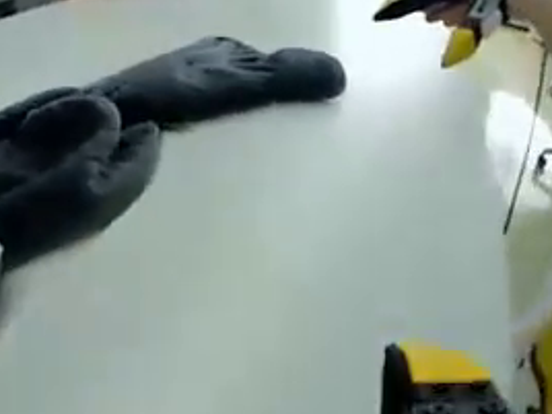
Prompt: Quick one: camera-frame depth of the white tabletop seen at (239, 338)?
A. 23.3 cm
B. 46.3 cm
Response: A

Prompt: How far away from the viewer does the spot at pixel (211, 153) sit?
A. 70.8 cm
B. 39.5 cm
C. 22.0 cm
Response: B

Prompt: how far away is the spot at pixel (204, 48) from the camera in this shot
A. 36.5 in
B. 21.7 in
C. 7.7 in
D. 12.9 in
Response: B

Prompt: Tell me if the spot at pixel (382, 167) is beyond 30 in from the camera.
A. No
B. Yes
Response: A

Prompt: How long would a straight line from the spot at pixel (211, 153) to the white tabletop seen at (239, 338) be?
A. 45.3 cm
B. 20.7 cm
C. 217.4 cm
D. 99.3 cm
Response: B

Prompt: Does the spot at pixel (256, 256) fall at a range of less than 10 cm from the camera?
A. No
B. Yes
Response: A

